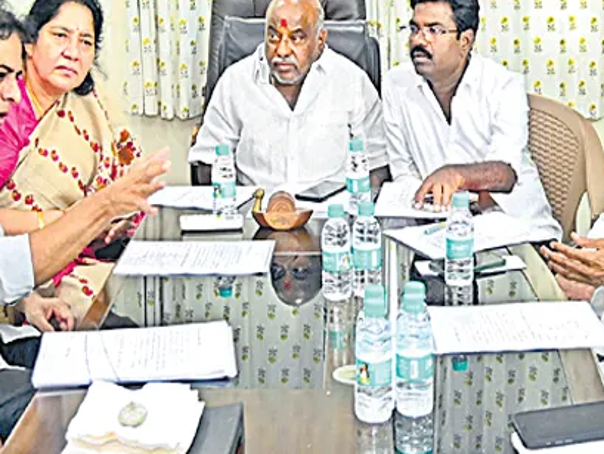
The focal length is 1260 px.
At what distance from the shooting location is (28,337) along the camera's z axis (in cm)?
273

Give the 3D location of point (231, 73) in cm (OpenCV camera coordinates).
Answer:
(-21, -46, 379)

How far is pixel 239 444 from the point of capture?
1644 mm

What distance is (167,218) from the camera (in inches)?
117

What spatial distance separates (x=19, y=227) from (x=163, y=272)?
2.28 ft

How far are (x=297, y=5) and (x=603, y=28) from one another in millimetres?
1585

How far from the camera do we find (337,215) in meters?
2.40

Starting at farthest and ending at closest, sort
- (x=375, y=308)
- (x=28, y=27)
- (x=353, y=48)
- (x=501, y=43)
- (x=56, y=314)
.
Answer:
1. (x=501, y=43)
2. (x=353, y=48)
3. (x=28, y=27)
4. (x=56, y=314)
5. (x=375, y=308)

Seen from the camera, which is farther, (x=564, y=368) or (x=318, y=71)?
(x=318, y=71)

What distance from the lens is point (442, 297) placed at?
2.30m

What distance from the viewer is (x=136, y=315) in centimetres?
219

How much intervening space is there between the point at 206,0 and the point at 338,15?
2.49ft

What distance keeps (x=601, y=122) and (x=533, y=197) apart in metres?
1.43

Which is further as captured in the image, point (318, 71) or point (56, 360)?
point (318, 71)

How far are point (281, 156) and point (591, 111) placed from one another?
158 cm

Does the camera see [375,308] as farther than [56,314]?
No

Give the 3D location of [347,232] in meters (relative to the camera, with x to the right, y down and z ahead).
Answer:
(0.09, 0.01, 2.45)

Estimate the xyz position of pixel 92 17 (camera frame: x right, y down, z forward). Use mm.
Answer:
(-551, -552, 3285)

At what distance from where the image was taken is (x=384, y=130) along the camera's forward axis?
380 cm

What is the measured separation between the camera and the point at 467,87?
3678 mm

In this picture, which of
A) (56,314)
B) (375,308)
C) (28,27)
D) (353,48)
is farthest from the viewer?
(353,48)

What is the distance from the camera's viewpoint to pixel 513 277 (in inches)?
96.4

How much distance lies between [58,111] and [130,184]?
913 millimetres
